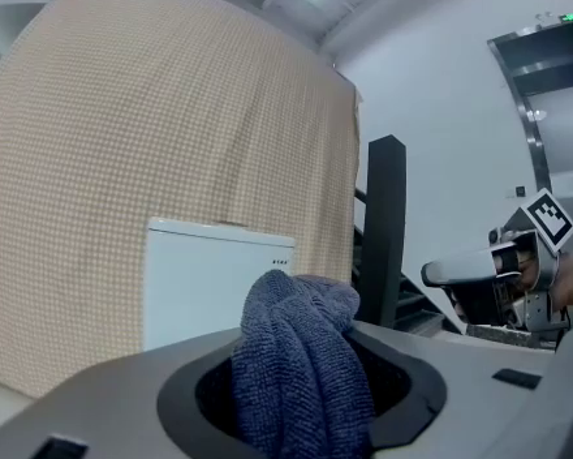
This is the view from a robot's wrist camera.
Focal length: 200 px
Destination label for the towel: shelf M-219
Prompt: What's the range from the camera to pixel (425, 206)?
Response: 1.654 meters, roughly.

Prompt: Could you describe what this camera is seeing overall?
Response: A crumpled, textured towel is in the foreground, surrounded by dark parts at the bottom of the view. Behind it are a white box-like object and a large beige checked fabric hanging up. To the right are a black post, a plain white wall and a mechanical device.

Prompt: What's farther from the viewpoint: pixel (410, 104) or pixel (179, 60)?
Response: Farther: pixel (410, 104)

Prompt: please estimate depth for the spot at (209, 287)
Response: That's 0.409 meters.

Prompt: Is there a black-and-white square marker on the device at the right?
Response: Yes, a black-and-white square marker is attached to it.

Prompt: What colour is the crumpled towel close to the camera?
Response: It is dark blue.

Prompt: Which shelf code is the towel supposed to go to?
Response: The towel should go to shelf M-219.

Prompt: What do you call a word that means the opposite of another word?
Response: It is called an antonym.

